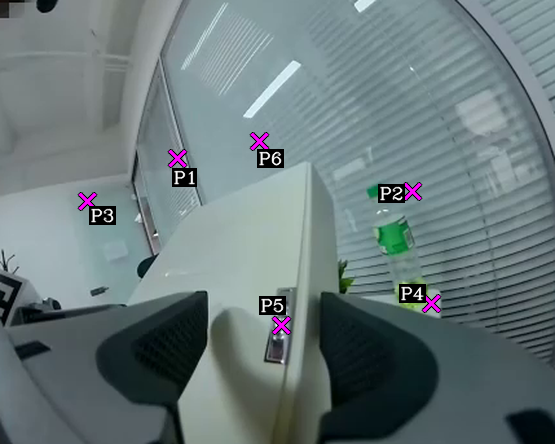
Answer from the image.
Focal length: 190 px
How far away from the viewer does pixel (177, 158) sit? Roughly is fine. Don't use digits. ninety-eight centimetres
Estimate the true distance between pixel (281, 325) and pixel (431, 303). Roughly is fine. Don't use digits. thirty-six centimetres
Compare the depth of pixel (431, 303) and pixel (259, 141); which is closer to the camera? pixel (431, 303)
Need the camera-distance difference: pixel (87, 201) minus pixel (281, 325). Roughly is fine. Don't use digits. one hundred seventy-nine centimetres
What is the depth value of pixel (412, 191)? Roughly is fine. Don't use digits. thirty-four centimetres
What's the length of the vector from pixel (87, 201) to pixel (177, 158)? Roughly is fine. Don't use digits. two hundred nine centimetres
